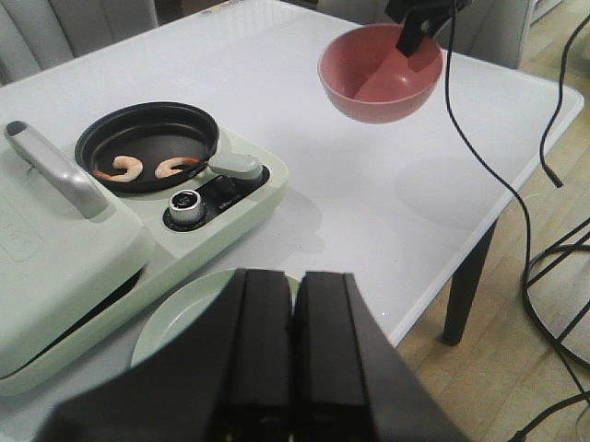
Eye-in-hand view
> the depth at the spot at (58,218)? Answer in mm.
396
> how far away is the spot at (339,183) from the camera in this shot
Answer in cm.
59.4
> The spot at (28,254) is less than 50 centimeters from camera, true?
Yes.
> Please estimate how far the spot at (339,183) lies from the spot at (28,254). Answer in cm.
36.0
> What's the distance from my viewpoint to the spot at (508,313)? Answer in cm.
134.5
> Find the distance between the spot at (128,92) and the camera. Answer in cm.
78.6
